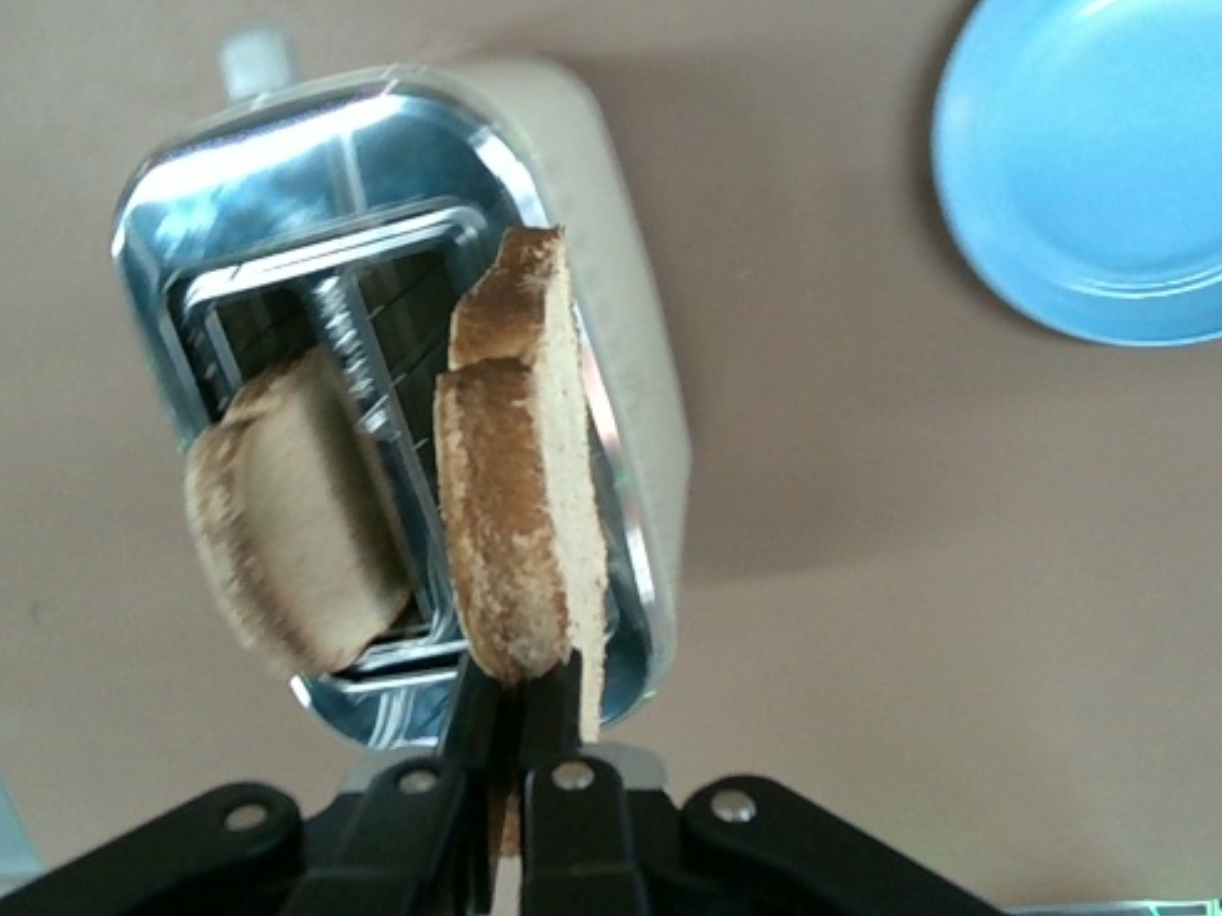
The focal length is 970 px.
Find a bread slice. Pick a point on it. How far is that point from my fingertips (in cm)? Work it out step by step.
Where the fingertips would meet: pixel (522, 703), depth ~ 16.4 cm
Bread slice: pixel (289, 521), depth ~ 31.2 cm
Ahead = object depth - fingertip depth = 31.2 - 16.4 = 14.8 cm
Right of the fingertips ~ -8.5 cm
Down from the fingertips ~ -0.3 cm
Distance = sqrt(ahead**2 + right**2 + down**2) = sqrt(14.8**2 + (-8.5)**2 + (-0.3)**2) = 17.1 cm
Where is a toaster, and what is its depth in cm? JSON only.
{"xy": [329, 215], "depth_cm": 30.4}
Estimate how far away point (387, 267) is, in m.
0.322
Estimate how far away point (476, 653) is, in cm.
14.9
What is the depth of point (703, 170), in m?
0.464
